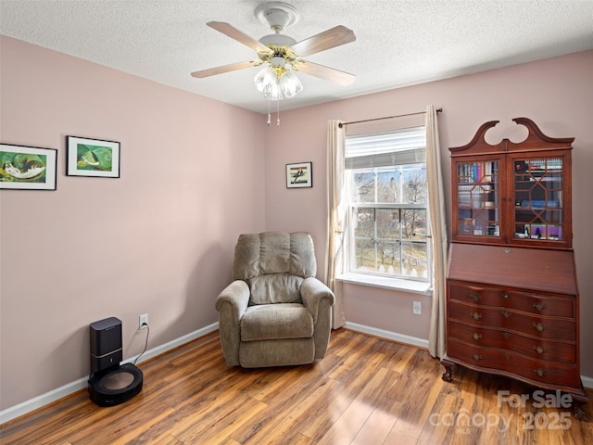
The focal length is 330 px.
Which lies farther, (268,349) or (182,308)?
(182,308)

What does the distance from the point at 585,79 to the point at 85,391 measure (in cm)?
438

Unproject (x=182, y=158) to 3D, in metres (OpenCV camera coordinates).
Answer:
(-1.13, -0.62, 3.22)

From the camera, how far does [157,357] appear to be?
3.03 meters

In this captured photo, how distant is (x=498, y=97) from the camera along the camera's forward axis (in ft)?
8.82

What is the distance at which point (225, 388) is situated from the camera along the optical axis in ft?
8.21

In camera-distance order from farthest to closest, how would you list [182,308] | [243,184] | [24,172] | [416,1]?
[243,184] > [182,308] > [24,172] > [416,1]

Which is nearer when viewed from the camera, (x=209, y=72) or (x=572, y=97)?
(x=209, y=72)

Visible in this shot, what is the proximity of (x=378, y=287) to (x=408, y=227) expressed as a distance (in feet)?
2.24

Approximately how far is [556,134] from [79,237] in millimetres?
3704

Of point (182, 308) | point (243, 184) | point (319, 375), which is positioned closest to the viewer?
point (319, 375)

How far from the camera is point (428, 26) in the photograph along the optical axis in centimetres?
205

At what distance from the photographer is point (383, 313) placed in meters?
3.36

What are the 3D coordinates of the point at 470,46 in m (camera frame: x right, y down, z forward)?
(1.23, -1.25, 2.33)

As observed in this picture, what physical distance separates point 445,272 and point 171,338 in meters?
2.64

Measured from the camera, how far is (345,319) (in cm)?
360

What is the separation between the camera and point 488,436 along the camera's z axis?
1963mm

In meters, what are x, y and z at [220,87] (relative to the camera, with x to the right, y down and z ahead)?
(-0.72, -1.29, 3.14)

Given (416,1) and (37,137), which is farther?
(37,137)

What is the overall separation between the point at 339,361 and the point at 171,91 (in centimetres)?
293

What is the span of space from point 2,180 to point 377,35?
262 centimetres

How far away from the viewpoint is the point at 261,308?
9.69 feet

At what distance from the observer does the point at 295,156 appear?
388cm
